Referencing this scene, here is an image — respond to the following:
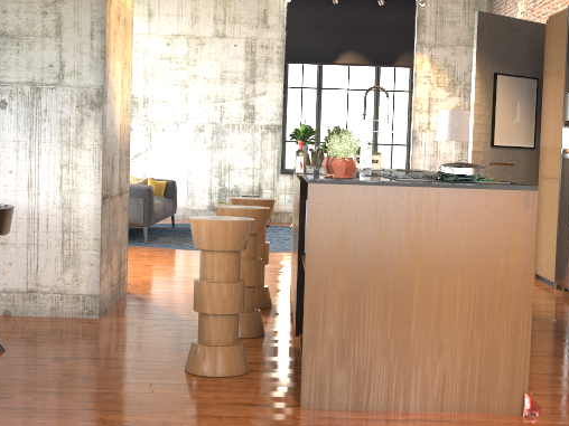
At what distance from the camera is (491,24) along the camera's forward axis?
11862 mm

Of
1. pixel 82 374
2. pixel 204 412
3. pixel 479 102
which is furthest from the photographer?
pixel 479 102

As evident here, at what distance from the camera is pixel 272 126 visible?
1907 centimetres

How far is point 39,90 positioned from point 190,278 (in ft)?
10.8

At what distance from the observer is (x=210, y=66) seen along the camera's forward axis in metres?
19.0

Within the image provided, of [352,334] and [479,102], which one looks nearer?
[352,334]

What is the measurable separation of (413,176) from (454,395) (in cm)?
144

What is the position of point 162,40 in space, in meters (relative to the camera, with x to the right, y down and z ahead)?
(-2.32, -3.29, 18.95)

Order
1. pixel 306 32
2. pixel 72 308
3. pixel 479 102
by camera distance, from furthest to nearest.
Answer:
pixel 306 32 > pixel 479 102 > pixel 72 308

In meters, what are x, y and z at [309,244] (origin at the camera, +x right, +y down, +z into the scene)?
(0.14, 0.17, 5.36)

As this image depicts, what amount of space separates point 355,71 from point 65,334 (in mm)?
12719

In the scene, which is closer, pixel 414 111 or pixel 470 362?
pixel 470 362

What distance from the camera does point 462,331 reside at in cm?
540

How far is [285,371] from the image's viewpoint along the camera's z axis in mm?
6311

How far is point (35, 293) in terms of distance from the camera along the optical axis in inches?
315

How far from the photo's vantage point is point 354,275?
212 inches

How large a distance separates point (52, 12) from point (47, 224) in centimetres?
168

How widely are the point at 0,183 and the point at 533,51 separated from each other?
23.9 feet

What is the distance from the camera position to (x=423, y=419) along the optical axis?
5.27 m

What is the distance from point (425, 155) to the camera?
62.7 feet

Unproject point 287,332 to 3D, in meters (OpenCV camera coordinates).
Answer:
(0.02, 0.92, 7.66)

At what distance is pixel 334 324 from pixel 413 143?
46.0 feet
